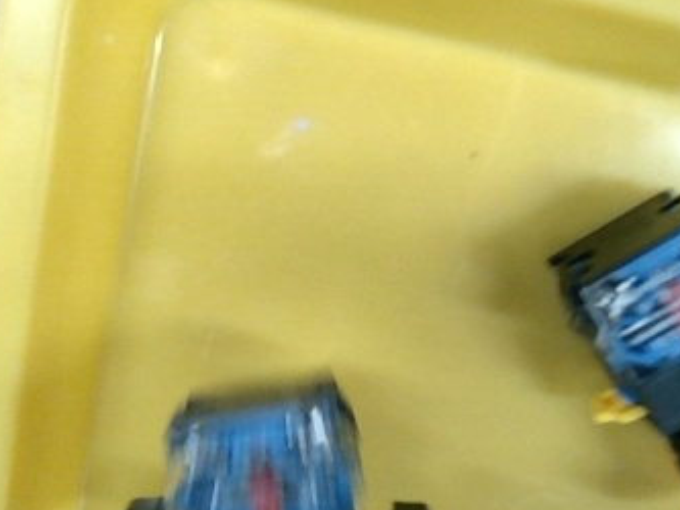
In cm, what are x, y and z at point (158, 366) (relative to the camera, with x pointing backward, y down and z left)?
(-19.0, 2.7, 4.4)

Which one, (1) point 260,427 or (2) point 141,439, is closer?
(1) point 260,427

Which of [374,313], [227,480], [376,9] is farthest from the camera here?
[374,313]

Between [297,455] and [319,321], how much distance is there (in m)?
0.047

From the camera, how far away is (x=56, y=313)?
0.167m

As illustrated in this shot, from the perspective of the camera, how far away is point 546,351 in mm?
192

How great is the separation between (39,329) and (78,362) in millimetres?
20

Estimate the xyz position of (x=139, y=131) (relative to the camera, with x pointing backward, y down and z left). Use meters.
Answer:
(-0.177, -0.028, 0.045)

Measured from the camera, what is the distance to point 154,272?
0.606 ft

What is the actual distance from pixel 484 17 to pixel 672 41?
3.7 cm

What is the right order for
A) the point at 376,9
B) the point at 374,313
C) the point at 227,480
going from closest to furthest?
the point at 227,480 → the point at 376,9 → the point at 374,313

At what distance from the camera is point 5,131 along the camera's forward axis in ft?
0.489

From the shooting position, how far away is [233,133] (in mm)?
179

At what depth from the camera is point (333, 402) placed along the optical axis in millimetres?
155

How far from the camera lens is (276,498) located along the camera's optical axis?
144mm

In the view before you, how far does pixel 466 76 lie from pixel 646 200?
0.169ft

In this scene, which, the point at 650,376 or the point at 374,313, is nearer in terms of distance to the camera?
the point at 650,376

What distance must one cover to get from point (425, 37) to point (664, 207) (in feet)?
0.211

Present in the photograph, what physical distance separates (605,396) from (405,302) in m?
0.052

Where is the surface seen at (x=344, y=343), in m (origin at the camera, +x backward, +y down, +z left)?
(-0.190, 0.021, -0.001)

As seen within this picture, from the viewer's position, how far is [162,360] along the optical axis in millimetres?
189

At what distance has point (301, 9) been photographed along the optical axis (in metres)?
0.172

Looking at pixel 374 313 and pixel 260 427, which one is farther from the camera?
pixel 374 313
